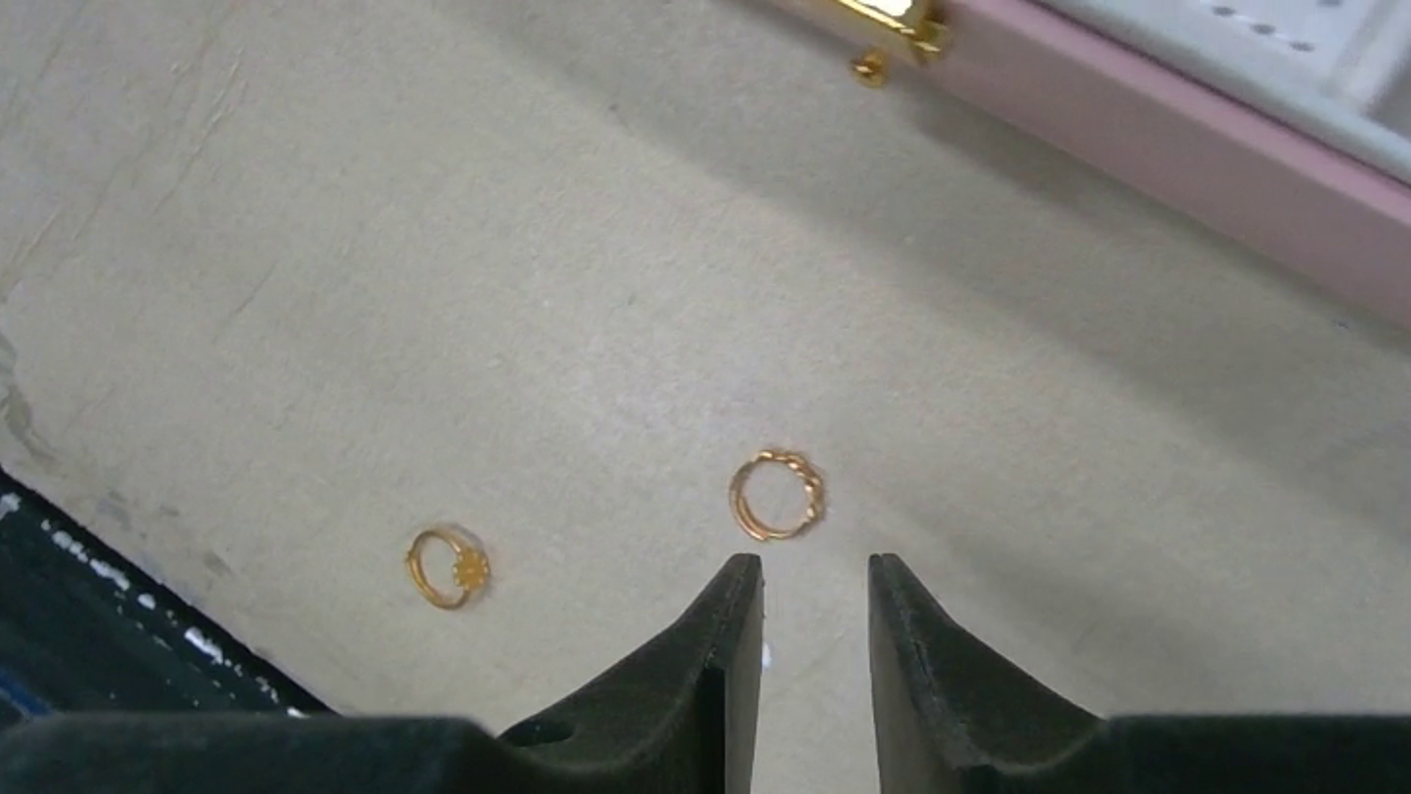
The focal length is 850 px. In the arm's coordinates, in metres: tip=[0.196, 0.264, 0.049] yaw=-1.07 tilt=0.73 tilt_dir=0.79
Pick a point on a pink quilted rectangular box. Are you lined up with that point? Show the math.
Pink quilted rectangular box: at (1384, 135)
Where the gripper would land if lowered vertically: (861, 516)
Gap right in the image ≈ 0.068 m
Gap up in the image ≈ 0.061 m
Image right, in the arm's axes = (cos(yaw), sin(yaw)) = (cos(-1.07), sin(-1.07)) = (0.480, -0.877)
Image up, in the arm's axes = (-sin(yaw), cos(yaw)) = (0.877, 0.480)
Move = gap right × image right + gap up × image up = 0.068 × (0.480, -0.877) + 0.061 × (0.877, 0.480) = (0.086, -0.030) m
New position = tip + move = (0.196, 0.264) + (0.086, -0.030) = (0.282, 0.234) m
Length of the move = √(0.086² + (-0.030)²) = 0.091 m
Lined up (within 0.02 m)? 0.091 ≥ 0.02, so no
